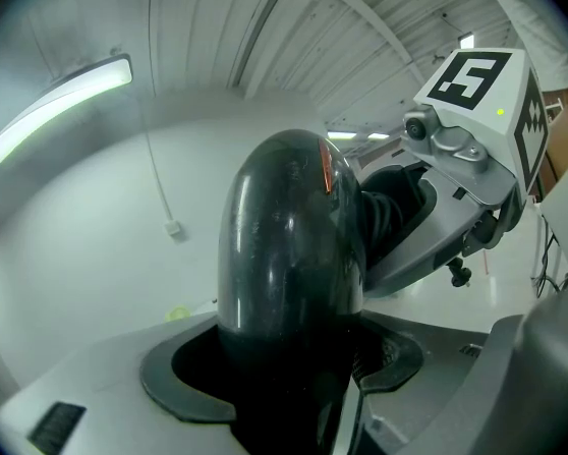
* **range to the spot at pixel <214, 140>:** 46 inches
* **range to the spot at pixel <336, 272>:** 3 inches
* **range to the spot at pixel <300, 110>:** 68 inches
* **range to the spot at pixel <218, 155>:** 47 inches
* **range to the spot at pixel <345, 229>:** 3 inches
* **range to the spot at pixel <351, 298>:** 3 inches
